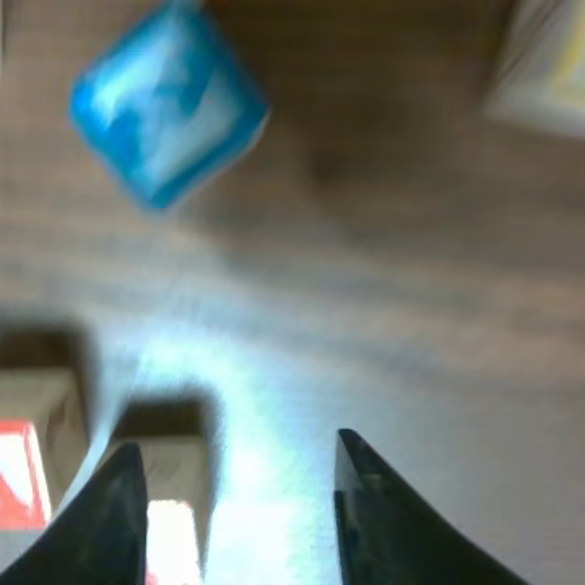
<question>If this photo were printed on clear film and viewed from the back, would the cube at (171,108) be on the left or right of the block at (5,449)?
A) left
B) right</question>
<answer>A) left</answer>
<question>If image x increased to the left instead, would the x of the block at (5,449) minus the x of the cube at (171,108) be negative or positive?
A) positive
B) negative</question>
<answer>A) positive</answer>
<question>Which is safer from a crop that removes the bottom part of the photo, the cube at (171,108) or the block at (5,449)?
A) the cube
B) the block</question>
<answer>A) the cube</answer>
